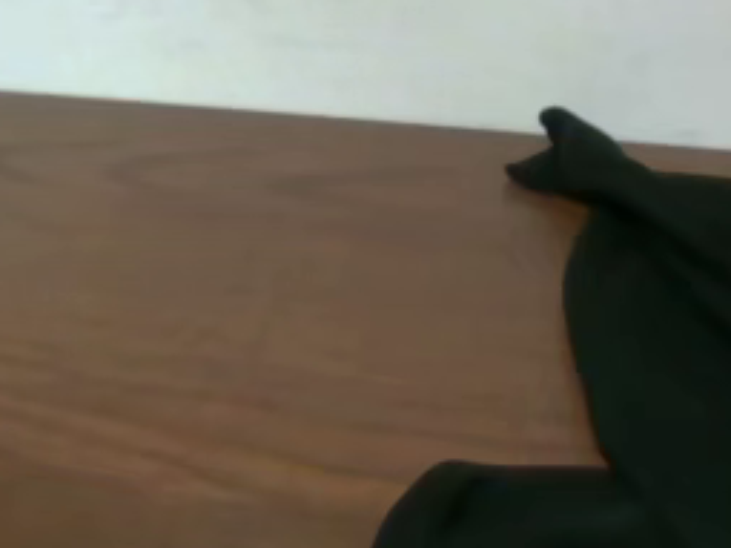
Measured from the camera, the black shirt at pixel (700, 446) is 0.343 m away.
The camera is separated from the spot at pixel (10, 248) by 0.472 m.
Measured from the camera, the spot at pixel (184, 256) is 0.469 m away.
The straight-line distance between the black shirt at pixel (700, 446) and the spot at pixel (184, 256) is 0.257 m.
